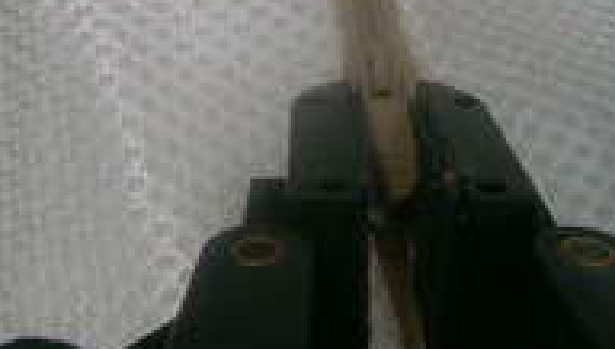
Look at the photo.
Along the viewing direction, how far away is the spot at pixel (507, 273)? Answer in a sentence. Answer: The spot at pixel (507, 273) lies at roughly 7.5 cm from the camera.
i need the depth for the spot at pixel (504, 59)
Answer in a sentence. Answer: Relative to the camera, the spot at pixel (504, 59) sits at a depth of 14.0 cm.
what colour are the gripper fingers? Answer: The gripper fingers are black.
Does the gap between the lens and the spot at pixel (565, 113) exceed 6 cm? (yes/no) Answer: yes
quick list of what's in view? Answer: gripper jaws, long thin tan object, bubble-textured sheet
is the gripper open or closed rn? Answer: Mostly closed, around something
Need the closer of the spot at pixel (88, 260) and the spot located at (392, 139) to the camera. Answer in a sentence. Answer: Of the spot at pixel (88, 260) and the spot located at (392, 139), the camera is closer to the spot located at (392, 139).
